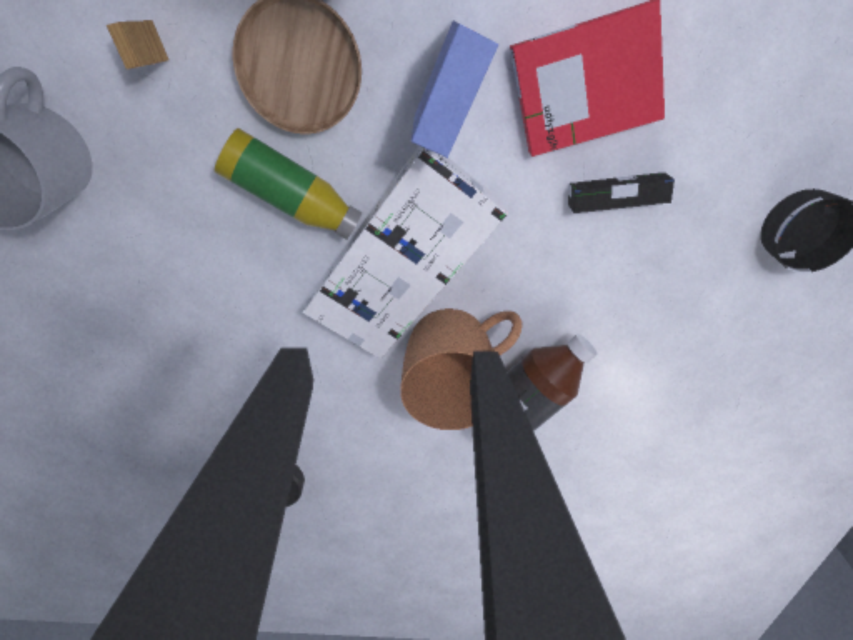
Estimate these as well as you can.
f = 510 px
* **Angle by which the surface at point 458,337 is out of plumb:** 2°
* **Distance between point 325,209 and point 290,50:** 13.0 cm
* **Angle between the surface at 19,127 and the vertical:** 1°
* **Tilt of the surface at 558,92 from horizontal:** 0°
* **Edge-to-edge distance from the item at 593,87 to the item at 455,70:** 2.2 cm
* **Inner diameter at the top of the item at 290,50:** 10.0 cm
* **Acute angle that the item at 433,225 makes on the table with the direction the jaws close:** 54°
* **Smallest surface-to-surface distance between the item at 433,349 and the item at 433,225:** 1.2 cm
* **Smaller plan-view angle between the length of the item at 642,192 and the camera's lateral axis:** 7°
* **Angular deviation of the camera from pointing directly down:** 32°
